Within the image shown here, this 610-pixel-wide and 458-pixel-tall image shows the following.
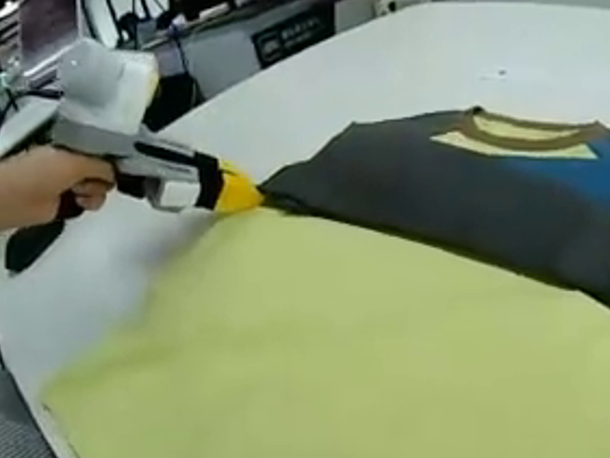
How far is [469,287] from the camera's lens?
0.784ft

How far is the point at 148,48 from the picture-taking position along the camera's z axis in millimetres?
2641

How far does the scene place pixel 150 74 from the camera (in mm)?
295

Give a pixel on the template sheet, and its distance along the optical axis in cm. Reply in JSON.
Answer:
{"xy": [396, 424], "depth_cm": 18.6}

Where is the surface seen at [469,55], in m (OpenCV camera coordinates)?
(0.229, -0.263, 0.612)

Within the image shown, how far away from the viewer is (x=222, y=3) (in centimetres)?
280.5

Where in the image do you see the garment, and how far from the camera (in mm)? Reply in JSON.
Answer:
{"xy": [506, 194], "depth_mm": 291}

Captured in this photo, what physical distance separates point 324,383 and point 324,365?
11 millimetres

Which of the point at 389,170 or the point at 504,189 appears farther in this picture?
the point at 389,170

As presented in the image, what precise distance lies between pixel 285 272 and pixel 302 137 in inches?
9.02

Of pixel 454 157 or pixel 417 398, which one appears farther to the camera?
pixel 454 157

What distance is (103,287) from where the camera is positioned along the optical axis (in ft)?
1.226

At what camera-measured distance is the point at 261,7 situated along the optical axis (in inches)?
92.94

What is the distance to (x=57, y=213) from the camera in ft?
1.052

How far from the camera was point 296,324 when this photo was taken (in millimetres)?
259

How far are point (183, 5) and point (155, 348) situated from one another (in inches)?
113.79

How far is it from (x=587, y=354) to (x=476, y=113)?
300 mm

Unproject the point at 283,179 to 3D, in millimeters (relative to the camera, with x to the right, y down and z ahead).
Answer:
(-20, -44, 400)

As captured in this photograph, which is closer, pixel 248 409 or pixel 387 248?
pixel 248 409
